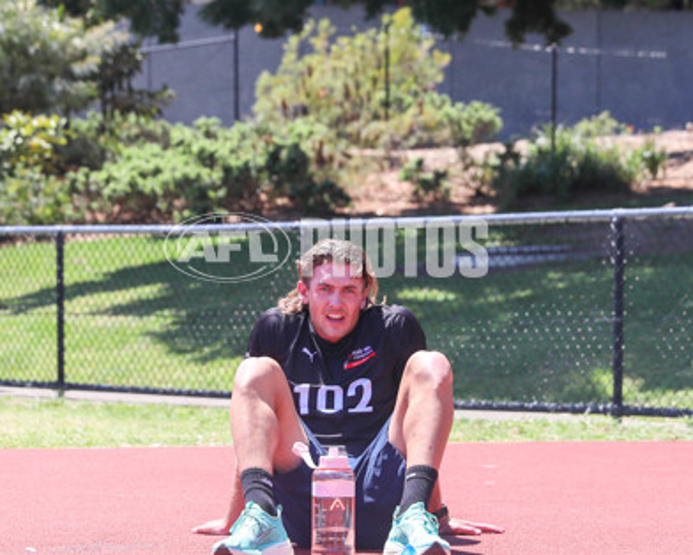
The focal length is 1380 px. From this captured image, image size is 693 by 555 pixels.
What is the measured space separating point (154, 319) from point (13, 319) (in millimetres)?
1453

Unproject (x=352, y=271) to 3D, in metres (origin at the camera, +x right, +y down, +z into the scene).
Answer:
(0.03, -0.03, 5.63)

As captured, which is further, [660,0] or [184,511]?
[660,0]

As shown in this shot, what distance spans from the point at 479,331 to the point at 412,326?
7292 millimetres

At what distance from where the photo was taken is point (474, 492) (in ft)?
23.8

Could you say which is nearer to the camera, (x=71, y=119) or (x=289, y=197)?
(x=289, y=197)

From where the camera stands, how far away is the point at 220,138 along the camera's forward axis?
21.2 m

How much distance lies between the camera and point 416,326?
5756mm

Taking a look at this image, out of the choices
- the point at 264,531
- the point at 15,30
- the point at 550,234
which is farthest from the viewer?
the point at 15,30

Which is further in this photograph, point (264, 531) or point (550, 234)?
point (550, 234)

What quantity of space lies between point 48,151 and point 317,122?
14.1 ft

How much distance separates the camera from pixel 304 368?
5.77m

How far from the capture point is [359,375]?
5.75m

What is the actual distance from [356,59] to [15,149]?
21.1 ft

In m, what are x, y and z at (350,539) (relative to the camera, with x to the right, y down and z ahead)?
(0.02, 1.03, 5.48)

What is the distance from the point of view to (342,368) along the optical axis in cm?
577

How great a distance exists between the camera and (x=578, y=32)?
31.9 metres

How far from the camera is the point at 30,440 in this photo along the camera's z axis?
30.3 feet

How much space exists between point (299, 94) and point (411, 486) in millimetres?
18948

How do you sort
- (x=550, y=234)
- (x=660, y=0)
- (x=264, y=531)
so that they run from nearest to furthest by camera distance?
(x=264, y=531)
(x=550, y=234)
(x=660, y=0)

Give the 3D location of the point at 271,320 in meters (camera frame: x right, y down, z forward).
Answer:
(-0.32, 0.18, 5.82)

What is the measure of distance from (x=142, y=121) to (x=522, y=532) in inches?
742

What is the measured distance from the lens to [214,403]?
1110cm
